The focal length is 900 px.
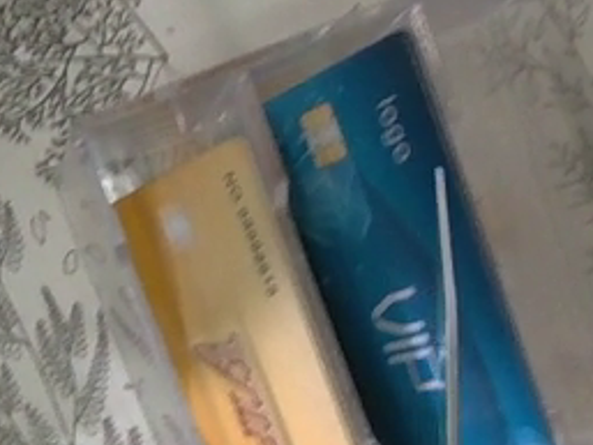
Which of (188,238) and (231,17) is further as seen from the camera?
(231,17)

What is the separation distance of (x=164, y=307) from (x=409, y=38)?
8.1cm

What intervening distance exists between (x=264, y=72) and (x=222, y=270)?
1.56 inches

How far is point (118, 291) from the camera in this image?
0.221 meters

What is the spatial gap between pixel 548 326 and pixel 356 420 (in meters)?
0.068

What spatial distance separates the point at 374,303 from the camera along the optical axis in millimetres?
180

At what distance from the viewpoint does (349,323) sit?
0.608 ft

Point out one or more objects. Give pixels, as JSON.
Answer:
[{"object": "edge-on credit card", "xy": [453, 393]}]

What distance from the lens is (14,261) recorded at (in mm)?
222

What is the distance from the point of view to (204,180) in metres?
0.182

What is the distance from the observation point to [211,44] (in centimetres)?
22.1

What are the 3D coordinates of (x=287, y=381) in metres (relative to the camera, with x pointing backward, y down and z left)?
(-0.179, 0.032, 0.002)

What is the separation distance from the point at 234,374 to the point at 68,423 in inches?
2.11

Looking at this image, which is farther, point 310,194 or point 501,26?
point 501,26

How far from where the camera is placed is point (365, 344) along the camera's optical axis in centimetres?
18.3

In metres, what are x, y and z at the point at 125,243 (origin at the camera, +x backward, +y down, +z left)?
(-0.220, 0.005, 0.039)

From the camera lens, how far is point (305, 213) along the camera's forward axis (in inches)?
7.37

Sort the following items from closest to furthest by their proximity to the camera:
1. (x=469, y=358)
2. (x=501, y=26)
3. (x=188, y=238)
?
1. (x=469, y=358)
2. (x=188, y=238)
3. (x=501, y=26)
